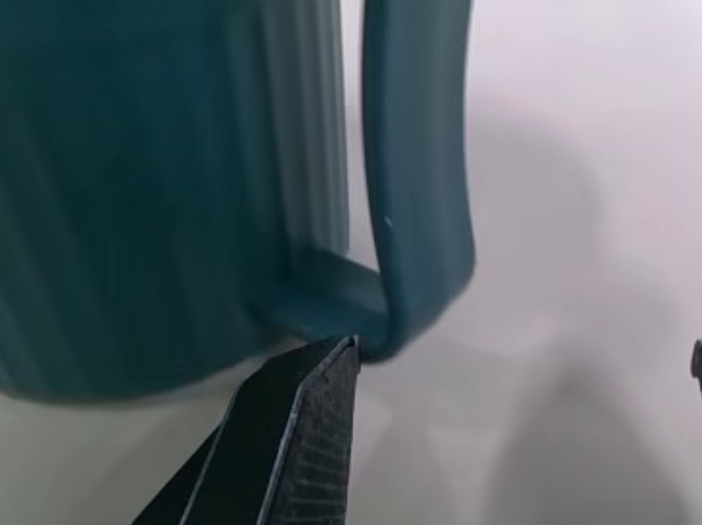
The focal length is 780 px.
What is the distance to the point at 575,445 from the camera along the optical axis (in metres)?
0.108

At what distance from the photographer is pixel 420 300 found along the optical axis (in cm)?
10.6

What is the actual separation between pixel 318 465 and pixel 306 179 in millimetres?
47

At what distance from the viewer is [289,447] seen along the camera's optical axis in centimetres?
7.0

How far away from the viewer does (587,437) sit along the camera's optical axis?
108 mm

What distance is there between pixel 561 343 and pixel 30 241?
7.8cm

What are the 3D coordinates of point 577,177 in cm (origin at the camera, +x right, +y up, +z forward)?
(4.7, 1.8, 15.9)

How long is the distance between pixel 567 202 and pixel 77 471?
0.328ft

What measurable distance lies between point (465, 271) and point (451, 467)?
29mm

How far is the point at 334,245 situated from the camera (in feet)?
0.431

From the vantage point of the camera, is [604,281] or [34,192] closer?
[34,192]

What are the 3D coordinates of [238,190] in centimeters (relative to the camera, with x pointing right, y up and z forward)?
(-1.4, 0.9, 10.5)

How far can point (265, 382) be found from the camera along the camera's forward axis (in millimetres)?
82

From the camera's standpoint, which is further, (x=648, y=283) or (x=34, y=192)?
(x=648, y=283)

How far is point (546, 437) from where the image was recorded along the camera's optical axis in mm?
109

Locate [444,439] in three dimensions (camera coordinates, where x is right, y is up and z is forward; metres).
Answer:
(0.014, -0.026, 0.110)

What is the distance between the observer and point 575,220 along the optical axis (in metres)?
0.148

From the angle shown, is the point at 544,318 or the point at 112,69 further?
the point at 544,318

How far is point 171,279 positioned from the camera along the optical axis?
4.26 inches

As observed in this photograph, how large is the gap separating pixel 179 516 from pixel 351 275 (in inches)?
2.32
